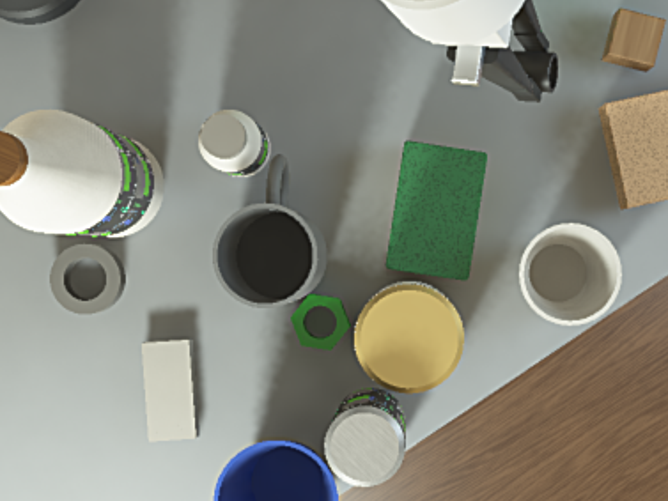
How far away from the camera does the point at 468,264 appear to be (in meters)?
0.986

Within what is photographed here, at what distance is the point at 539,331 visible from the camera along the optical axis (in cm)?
102.1

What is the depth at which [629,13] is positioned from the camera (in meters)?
0.984

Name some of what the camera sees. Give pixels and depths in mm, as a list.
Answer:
- mug (270, 248): 1028 mm
- can (367, 438): 893 mm
- cap (539, 68): 756 mm
- sponge (436, 211): 987 mm

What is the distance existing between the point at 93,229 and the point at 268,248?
164 millimetres

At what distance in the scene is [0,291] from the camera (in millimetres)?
1043

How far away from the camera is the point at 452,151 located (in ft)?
3.238

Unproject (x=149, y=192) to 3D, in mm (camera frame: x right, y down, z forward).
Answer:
(-131, -42, 983)

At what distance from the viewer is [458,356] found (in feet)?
3.006

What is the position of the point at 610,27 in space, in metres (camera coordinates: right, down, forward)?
(0.206, -0.167, 1.014)

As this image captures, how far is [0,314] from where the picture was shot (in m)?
1.043

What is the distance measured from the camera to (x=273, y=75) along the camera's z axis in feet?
3.388
